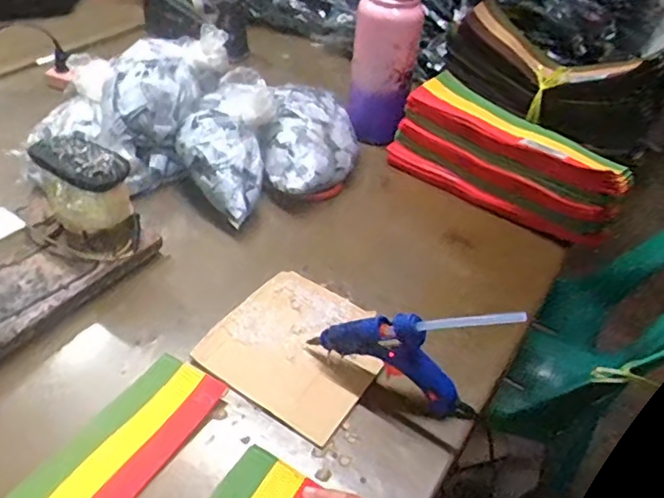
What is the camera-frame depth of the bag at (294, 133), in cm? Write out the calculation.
Edges: (239, 66), (326, 199)
Real size across the line of sight ≈ 21.4 cm
Apparent size = √((326 − 239)² + (199 − 66)²) = 159 px
Focal length ≈ 580 px
Distance = focal length × real size ÷ apparent size = 580 × 21.4 ÷ 159 = 78.1 cm
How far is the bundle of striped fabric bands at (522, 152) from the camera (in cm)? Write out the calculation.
Edges: (405, 110), (611, 220)
Real size across the line of sight ≈ 31.5 cm
Apparent size = √((611 − 405)² + (220 − 110)²) = 234 px
Distance = focal length × real size ÷ apparent size = 580 × 31.5 ÷ 234 = 78.1 cm
